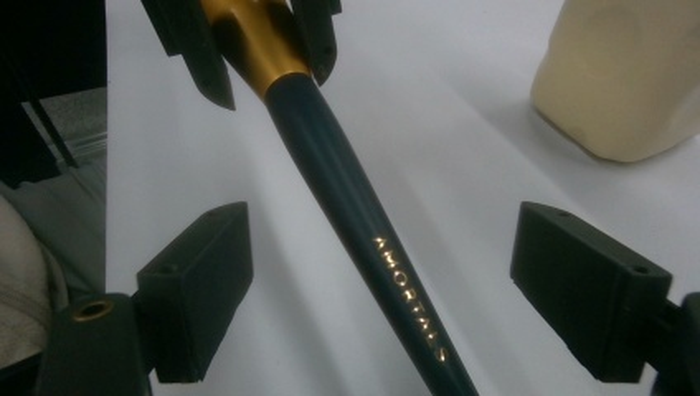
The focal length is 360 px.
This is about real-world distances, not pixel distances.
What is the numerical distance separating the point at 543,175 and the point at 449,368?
0.17 meters

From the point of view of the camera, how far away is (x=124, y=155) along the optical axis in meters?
0.23

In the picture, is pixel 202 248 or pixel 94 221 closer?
pixel 202 248

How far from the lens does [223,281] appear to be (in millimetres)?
81

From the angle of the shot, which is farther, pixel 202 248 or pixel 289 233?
pixel 289 233

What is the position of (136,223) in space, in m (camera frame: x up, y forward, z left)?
(-0.014, 0.194, 0.116)

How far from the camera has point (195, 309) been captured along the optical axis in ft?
0.22

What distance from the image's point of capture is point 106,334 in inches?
2.15

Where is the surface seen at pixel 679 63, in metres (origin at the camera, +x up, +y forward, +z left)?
(0.059, 0.158, -0.146)

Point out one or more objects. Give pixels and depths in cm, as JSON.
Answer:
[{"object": "handle", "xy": [364, 223], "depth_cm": 9.5}]

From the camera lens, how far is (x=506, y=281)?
0.17m

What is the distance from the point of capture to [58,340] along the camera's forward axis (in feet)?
0.18

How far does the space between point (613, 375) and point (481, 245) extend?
11.0cm

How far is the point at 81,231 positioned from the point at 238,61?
0.23 meters

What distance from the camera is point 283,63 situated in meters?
0.10

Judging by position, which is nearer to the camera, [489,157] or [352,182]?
[352,182]

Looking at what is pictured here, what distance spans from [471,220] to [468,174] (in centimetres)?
3.3

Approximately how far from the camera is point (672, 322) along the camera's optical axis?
2.50 inches
